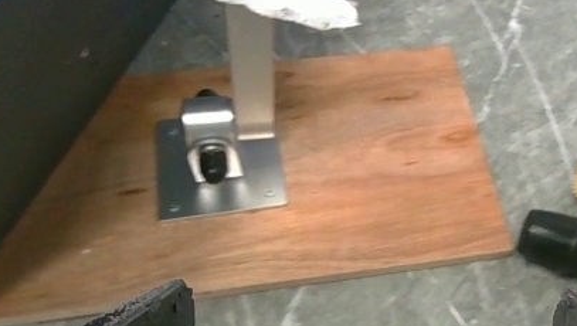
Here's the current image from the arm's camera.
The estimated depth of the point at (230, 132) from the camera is 46.8 cm.
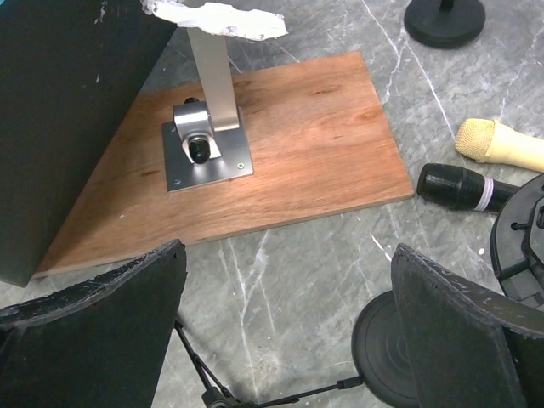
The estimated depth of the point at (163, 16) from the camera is 26.4 cm.
